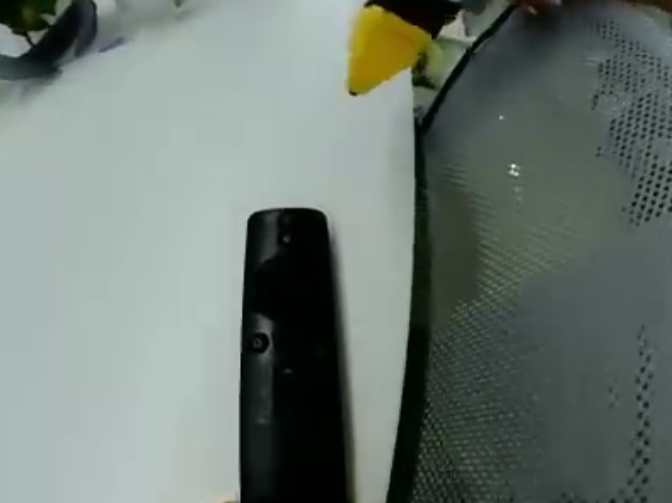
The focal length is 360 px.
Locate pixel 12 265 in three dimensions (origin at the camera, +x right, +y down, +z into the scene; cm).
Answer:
(-20.6, -0.5, 16.4)

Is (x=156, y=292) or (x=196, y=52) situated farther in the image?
(x=196, y=52)

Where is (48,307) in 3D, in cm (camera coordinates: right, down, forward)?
(-15.5, 2.2, 14.9)

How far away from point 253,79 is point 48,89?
289 mm

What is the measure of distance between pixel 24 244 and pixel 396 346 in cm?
23.6

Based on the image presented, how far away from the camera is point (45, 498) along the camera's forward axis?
0.092m

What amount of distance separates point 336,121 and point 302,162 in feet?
0.164

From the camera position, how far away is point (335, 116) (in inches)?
9.52

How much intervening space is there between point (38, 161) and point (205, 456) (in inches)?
11.08

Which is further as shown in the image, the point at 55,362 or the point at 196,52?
the point at 196,52

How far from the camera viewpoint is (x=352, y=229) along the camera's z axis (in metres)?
0.182

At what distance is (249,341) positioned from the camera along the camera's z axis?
12.1 cm

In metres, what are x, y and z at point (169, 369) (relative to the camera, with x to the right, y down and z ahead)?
(-0.070, 0.048, 0.135)

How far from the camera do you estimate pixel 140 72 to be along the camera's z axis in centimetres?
29.9

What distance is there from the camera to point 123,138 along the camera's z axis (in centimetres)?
23.0

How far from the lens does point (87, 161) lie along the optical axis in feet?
0.714

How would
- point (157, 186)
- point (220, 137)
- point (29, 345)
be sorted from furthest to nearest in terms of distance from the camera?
point (220, 137)
point (157, 186)
point (29, 345)

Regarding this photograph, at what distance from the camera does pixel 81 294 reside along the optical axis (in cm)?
15.4

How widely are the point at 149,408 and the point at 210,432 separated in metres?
0.030

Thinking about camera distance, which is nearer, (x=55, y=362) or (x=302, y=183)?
(x=55, y=362)

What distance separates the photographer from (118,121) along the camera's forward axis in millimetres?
245

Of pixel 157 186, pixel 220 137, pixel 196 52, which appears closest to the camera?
pixel 157 186

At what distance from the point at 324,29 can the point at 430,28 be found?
280 millimetres
